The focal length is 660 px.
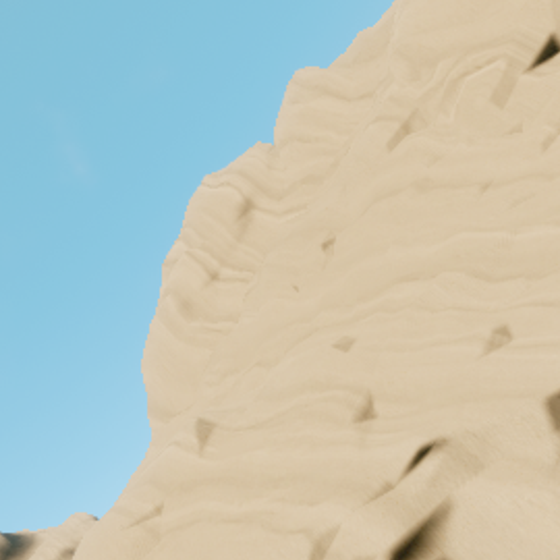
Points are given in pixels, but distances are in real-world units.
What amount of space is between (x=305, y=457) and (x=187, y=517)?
7.84 ft

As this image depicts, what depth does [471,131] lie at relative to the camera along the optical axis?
60.5ft

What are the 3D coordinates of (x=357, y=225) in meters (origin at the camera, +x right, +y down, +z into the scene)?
(1.95, -1.34, 18.78)

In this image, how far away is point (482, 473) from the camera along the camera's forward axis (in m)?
9.09

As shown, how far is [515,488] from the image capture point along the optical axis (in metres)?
8.77

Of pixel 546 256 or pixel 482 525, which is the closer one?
pixel 482 525

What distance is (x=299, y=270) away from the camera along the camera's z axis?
1935cm

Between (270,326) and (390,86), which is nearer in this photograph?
(270,326)

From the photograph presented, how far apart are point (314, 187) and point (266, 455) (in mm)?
14578

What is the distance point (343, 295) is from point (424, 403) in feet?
18.1

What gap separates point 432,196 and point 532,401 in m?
8.41

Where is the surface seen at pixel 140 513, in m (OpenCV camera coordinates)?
(-2.67, 4.46, 11.92)

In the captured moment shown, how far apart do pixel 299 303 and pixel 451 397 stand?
7903 millimetres

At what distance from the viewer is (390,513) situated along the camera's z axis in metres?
8.78

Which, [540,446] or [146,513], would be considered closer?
[540,446]

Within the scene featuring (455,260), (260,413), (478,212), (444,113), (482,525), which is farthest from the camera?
(444,113)

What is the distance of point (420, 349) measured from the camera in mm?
12218

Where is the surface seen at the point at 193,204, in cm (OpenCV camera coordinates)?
(-357, -289, 2698)

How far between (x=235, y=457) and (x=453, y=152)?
419 inches

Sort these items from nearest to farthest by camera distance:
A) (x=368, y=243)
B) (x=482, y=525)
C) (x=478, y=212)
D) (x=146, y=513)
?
(x=482, y=525) < (x=146, y=513) < (x=478, y=212) < (x=368, y=243)

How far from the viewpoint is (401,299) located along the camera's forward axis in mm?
14252

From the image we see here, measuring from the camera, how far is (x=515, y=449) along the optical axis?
9.30 meters

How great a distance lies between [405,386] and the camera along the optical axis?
37.4 feet
